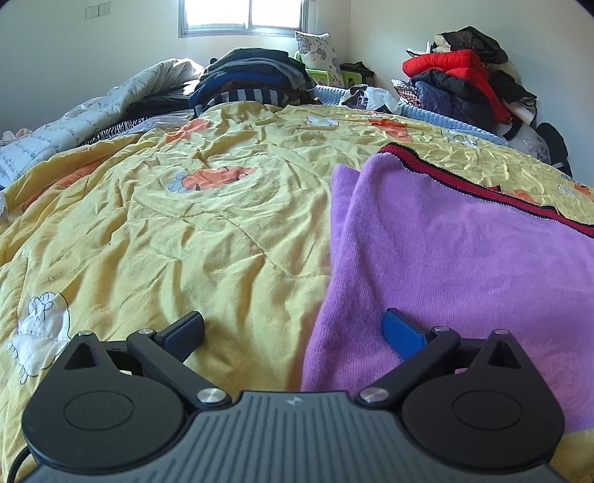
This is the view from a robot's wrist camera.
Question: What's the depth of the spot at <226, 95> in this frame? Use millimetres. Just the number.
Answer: 533

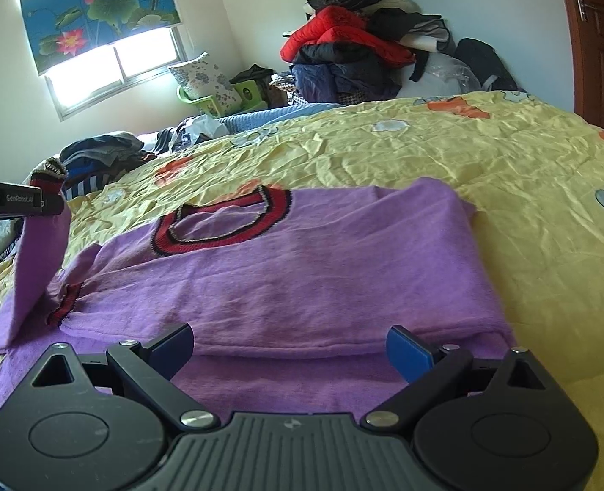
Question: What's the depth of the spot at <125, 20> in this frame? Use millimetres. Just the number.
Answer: 1645

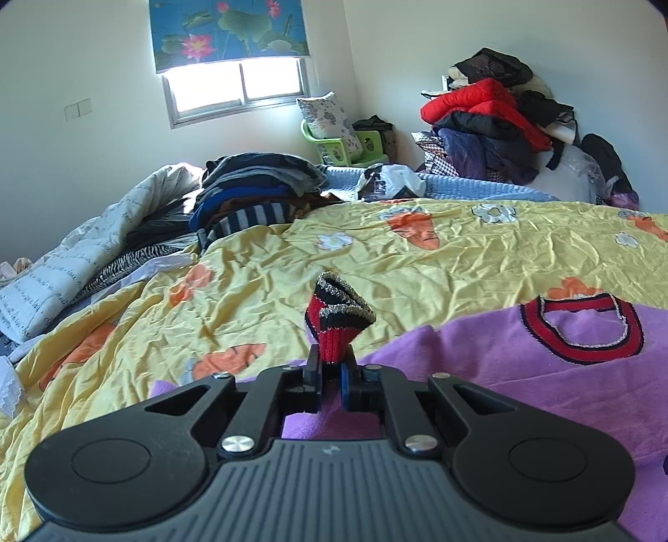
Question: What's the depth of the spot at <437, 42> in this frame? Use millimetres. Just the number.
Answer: 1737

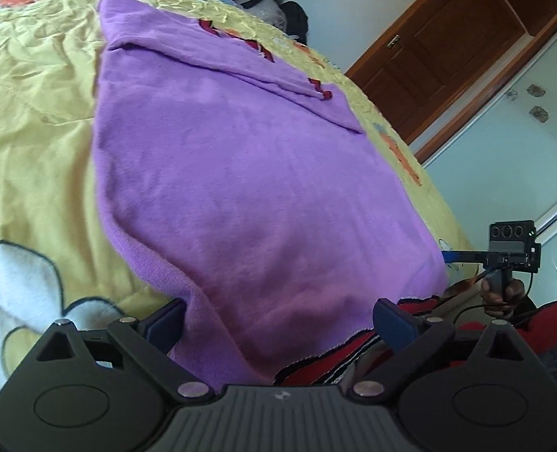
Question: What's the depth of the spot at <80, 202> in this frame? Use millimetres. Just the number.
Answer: 135

